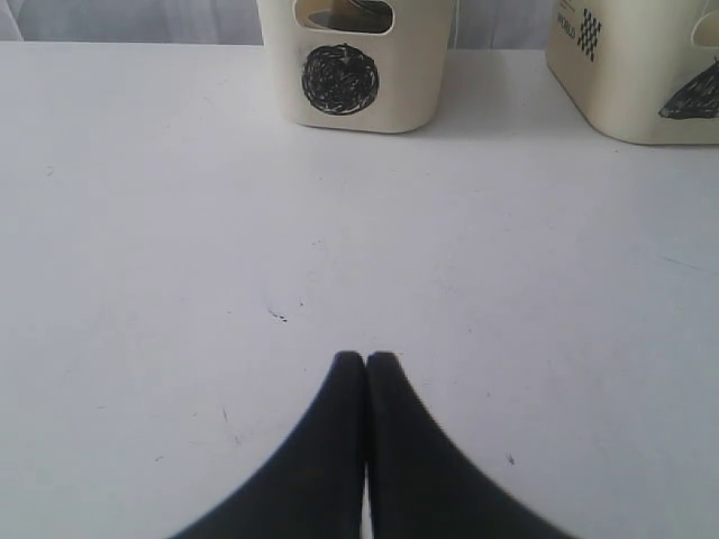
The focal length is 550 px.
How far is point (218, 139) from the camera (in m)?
0.498
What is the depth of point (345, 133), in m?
0.509
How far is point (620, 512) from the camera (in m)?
0.240
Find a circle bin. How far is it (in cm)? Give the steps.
Pixel: (355, 72)
Edges: (271, 66), (443, 66)
Apparent size = 443 - 271 = 172 px
Actual size: about 14.8 cm
Depth = focal length * actual size / apparent size = 550 * 14.8 / 172 = 47.3 cm
